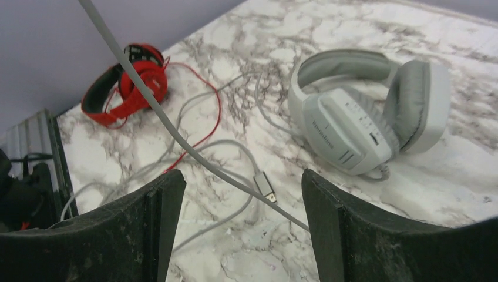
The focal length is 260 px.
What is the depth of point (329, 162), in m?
0.320
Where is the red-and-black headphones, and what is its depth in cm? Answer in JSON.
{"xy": [144, 63], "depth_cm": 46.0}
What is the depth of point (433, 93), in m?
0.259
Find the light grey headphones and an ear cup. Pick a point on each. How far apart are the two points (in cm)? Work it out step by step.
Light grey headphones: at (358, 136), depth ~ 26.5 cm
Ear cup: at (405, 108), depth ~ 26.2 cm
Gap across the image ~ 5.6 cm
Depth gap = 26.5 - 26.2 = 0.3 cm
Straight-line distance = sqrt(gap across the image**2 + depth gap**2) = sqrt(5.6**2 + 0.3**2) = 5.6 cm
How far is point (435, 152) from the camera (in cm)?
31.5
